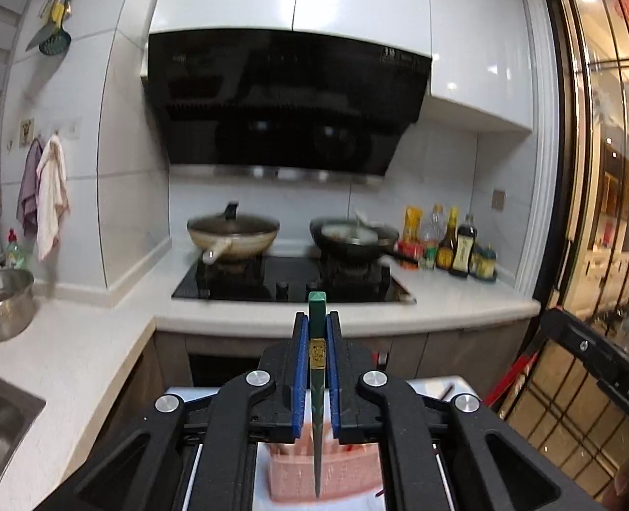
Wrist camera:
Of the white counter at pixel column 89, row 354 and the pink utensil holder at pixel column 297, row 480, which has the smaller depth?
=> pink utensil holder
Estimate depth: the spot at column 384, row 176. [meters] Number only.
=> 1.284
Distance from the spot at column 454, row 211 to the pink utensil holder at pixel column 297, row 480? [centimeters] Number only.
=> 117.3
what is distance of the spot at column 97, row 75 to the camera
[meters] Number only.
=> 0.497
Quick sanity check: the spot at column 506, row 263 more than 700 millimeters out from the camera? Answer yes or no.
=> yes
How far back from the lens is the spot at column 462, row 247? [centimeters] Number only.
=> 112.3
